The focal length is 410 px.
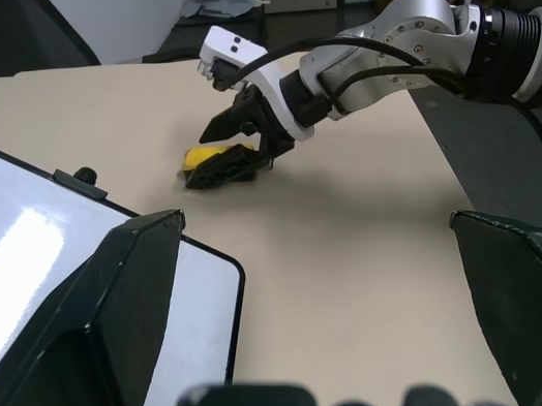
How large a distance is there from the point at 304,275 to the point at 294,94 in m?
0.15

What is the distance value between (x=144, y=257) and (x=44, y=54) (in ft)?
3.27

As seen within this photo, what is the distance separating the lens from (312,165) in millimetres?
412

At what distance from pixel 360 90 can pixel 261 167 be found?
0.377ft

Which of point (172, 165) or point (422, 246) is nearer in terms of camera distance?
point (422, 246)

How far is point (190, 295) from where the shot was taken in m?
0.25

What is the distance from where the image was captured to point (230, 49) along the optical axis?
1.088 feet

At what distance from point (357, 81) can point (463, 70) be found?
0.250 ft

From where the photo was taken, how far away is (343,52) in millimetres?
301

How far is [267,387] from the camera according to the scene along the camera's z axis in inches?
2.01

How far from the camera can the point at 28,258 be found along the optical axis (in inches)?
8.61

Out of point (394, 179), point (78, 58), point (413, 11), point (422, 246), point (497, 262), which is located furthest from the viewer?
point (78, 58)

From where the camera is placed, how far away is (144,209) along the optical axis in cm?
38.1

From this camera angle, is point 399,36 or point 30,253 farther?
point 399,36

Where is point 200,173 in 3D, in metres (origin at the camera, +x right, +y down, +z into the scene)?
(-0.067, -0.029, 0.388)

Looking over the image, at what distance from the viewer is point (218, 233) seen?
0.35m

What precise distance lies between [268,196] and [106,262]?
1.035ft

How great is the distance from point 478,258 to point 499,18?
254mm

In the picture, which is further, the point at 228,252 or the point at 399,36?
the point at 228,252

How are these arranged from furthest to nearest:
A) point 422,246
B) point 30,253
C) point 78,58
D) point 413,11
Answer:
point 78,58 → point 422,246 → point 413,11 → point 30,253

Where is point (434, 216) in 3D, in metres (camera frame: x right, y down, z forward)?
(0.141, 0.012, 0.347)

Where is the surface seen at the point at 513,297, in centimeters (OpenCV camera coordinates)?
(4.7, 1.8, 7.7)

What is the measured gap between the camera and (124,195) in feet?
1.31
